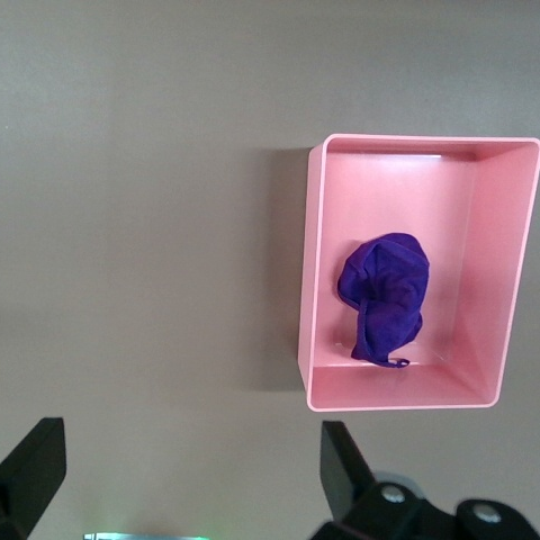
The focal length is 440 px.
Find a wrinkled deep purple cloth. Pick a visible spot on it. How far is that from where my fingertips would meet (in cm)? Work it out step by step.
Where the fingertips would meet: at (197, 430), depth ≈ 16.4 cm
Wrinkled deep purple cloth: at (385, 275), depth ≈ 54.6 cm
Ahead = object depth - fingertip depth = 54.6 - 16.4 = 38.2 cm
Right of the fingertips ≈ 21.0 cm
Down from the fingertips ≈ -5.6 cm
Total distance = √(ahead² + right² + down²) = √(38.2² + 21.0² + (-5.6)²) = 43.9 cm
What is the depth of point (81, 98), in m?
0.519
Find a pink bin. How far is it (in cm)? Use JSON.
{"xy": [460, 194], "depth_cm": 57.0}
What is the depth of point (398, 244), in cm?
53.4
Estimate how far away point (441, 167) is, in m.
0.560
